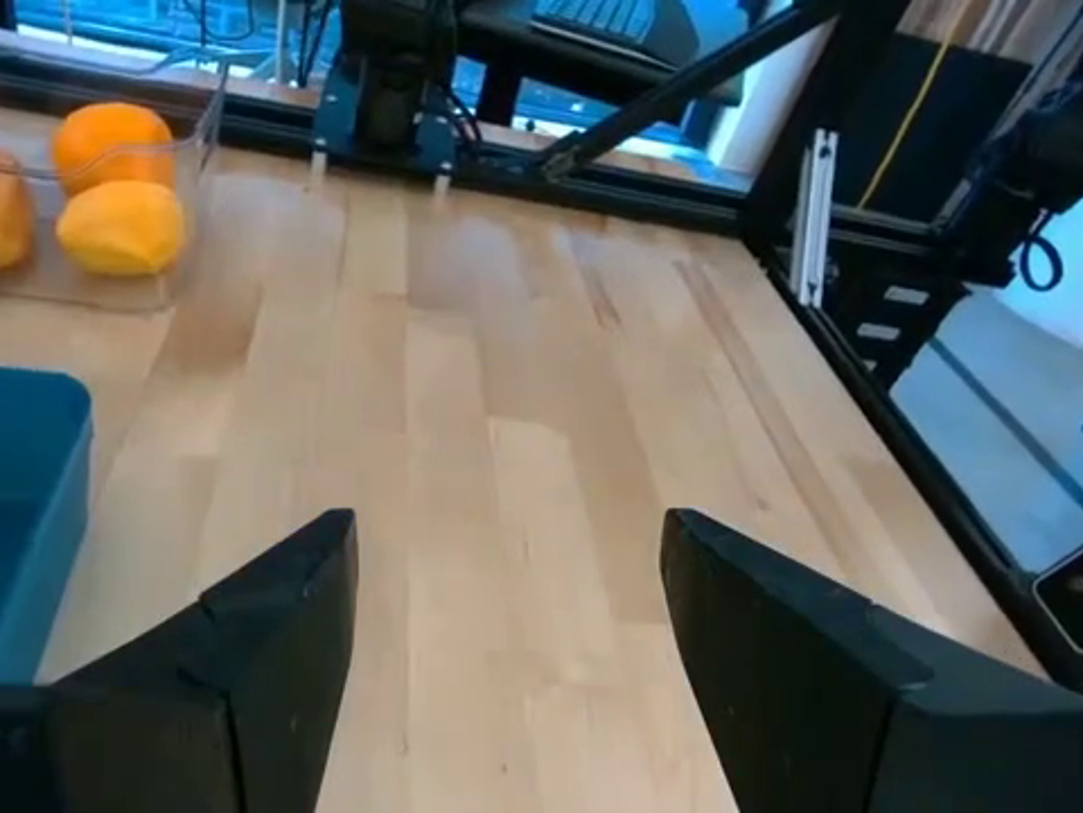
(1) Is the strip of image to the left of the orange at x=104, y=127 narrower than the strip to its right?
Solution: yes
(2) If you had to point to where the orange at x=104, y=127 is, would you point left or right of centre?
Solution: left
